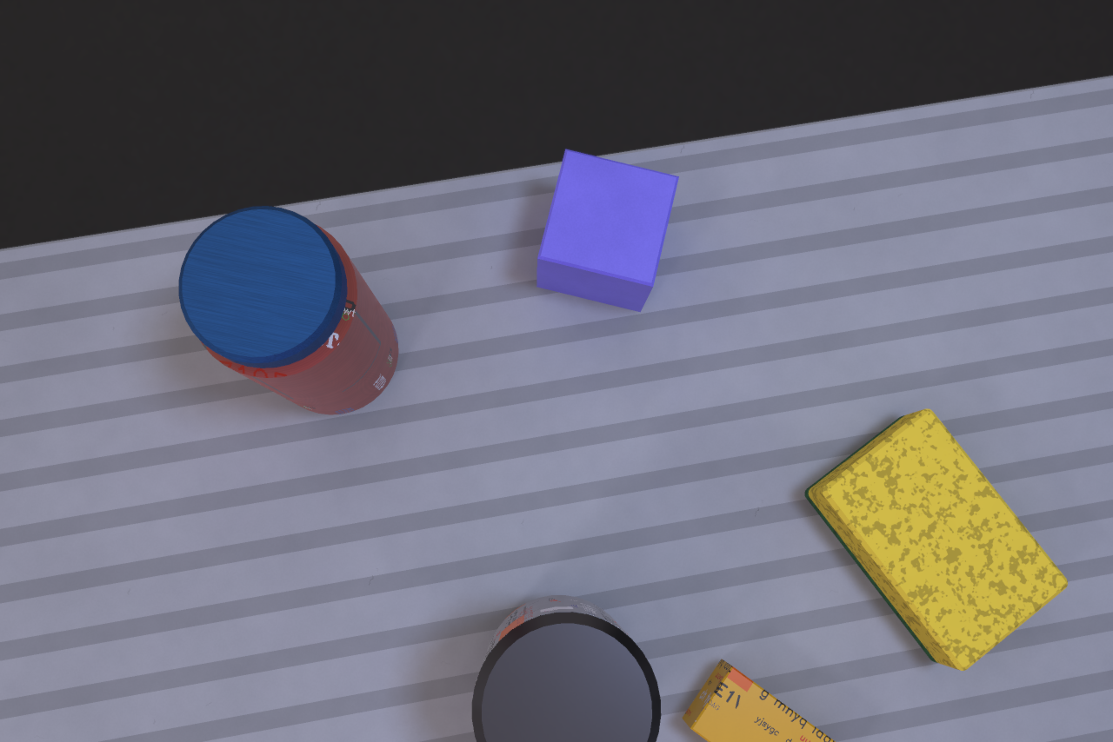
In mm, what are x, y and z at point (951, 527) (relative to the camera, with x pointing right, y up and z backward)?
(190, -75, -465)

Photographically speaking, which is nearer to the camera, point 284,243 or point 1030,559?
point 284,243

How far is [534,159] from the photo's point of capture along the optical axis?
54.36 inches

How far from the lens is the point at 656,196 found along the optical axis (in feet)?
1.52

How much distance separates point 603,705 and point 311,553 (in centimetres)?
18.6

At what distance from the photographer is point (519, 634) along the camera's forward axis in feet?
1.24

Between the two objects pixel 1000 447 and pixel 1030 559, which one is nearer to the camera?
pixel 1030 559

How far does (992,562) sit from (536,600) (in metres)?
0.22

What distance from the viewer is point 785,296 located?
51.6 centimetres

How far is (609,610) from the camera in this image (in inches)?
19.18

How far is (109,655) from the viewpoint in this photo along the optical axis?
0.48 metres

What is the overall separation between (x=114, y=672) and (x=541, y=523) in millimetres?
222

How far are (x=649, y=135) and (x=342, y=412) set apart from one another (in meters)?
1.00

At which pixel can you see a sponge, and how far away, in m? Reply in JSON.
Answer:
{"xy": [936, 539], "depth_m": 0.463}

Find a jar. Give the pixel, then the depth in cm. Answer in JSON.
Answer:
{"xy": [288, 310], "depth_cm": 35.9}

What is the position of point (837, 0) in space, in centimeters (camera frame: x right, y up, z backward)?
(41.7, 55.0, -143.3)

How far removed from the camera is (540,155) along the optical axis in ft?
4.53

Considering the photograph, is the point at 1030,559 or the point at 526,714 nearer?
the point at 526,714

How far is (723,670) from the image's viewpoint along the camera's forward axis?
1.534ft
